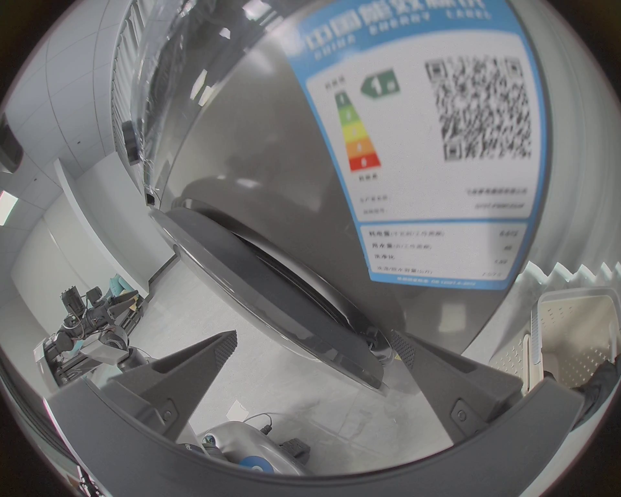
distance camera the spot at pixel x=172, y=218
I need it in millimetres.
It's about 117 millimetres away.

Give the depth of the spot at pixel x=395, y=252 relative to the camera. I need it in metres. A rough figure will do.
The depth is 0.06 metres.

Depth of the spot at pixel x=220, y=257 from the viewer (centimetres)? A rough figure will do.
Depth: 10 centimetres.

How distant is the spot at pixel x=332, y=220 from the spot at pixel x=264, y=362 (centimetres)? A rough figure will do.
84 centimetres

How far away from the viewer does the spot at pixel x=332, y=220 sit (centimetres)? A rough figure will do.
Depth: 7 centimetres.

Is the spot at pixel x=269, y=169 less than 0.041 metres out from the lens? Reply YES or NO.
NO

